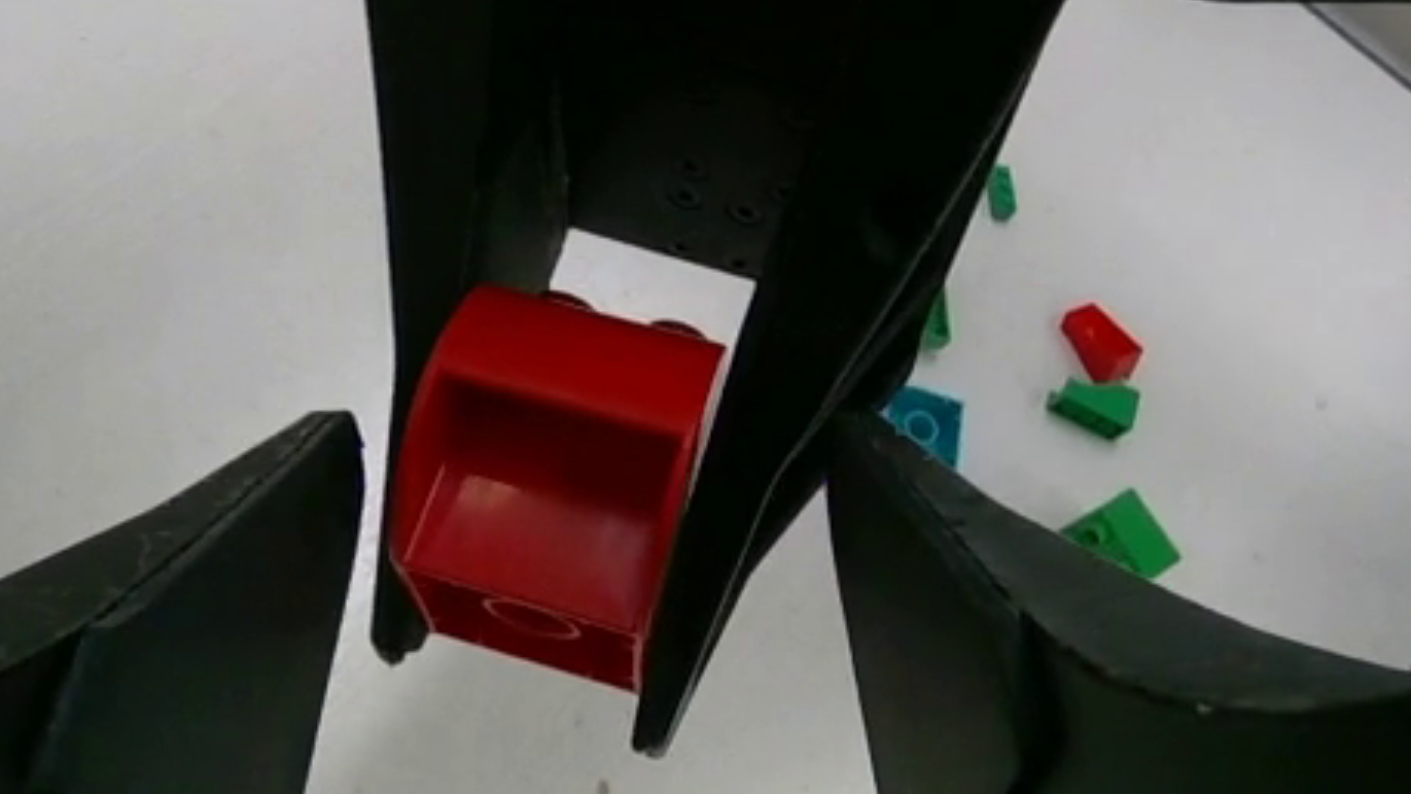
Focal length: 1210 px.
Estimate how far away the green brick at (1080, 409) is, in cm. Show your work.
Real span ≈ 3.6 cm
Edges: (1047, 407), (1137, 413)
Apparent span = sqrt((1137 - 1047)^2 + (413 - 407)^2) = 90 px
Depth = focal length * real span / apparent span = 1210 * 3.6 / 90 = 48.4 cm
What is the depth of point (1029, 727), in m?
0.07
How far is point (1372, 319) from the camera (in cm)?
56.6
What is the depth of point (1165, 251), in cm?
55.6
